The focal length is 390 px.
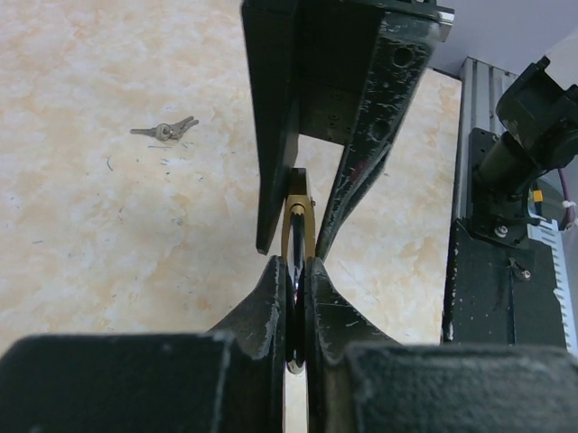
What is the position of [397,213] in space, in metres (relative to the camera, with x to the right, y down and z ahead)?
(0.122, -0.004, 0.433)

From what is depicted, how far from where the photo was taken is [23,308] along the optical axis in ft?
0.989

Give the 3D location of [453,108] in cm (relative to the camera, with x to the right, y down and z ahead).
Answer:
(25.0, -16.3, 58.3)

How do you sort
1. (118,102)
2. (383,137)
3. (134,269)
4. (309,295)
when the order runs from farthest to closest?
(118,102), (134,269), (383,137), (309,295)

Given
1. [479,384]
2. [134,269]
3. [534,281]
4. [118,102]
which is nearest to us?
[479,384]

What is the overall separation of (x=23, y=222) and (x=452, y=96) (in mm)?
587

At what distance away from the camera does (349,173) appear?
18.1 cm

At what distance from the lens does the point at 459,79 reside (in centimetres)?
66.9

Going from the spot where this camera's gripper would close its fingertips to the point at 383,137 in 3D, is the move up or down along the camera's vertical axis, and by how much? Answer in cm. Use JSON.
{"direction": "up", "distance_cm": 5.4}

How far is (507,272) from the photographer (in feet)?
1.328

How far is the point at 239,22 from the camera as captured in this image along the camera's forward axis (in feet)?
2.011

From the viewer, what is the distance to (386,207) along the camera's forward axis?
17.13 inches

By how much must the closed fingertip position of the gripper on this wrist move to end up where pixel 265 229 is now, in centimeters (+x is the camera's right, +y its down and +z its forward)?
(-1.5, -1.2, 5.4)

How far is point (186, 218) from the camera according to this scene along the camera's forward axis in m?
0.377

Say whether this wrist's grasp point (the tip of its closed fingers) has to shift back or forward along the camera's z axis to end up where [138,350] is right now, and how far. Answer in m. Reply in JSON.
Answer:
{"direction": "back", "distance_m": 0.115}

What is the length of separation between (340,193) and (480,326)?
26.3 cm

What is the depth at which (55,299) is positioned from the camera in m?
0.309

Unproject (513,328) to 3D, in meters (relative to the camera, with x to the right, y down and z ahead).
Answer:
(0.214, 0.107, 0.365)

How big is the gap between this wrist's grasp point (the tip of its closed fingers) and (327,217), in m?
0.048

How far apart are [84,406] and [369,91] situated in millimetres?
154

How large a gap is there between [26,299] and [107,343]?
33.4 cm

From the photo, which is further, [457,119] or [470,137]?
[457,119]

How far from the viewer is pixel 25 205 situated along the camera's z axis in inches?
13.93

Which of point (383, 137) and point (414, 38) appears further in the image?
point (383, 137)

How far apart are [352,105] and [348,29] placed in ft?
0.154

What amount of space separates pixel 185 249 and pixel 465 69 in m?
0.574

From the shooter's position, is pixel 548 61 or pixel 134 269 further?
pixel 548 61
